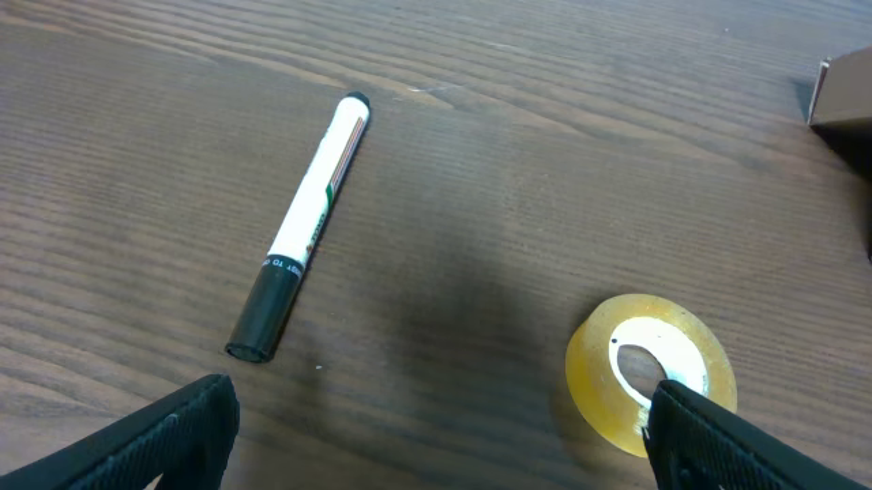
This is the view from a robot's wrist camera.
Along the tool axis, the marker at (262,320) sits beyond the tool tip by 2.4 inches.
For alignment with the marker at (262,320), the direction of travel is left.
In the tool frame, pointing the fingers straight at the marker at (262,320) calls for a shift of 2.5 inches left and 0.9 inches down.
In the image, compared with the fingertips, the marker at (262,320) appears higher.
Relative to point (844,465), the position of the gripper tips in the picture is higher.
